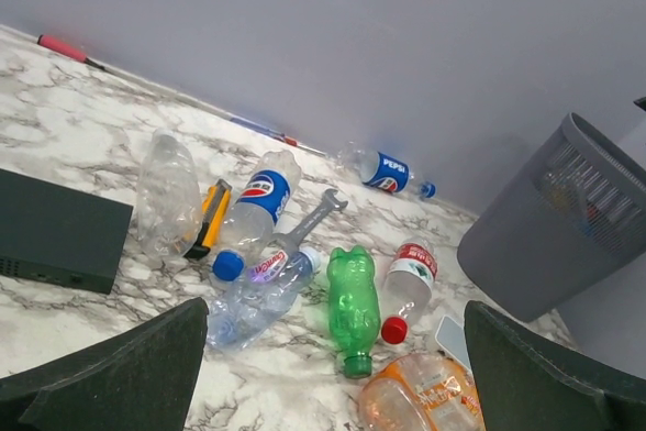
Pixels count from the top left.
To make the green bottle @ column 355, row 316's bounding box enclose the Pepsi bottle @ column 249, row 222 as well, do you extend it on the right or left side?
left
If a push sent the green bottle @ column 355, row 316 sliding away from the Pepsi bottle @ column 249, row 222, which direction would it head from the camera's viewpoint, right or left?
right
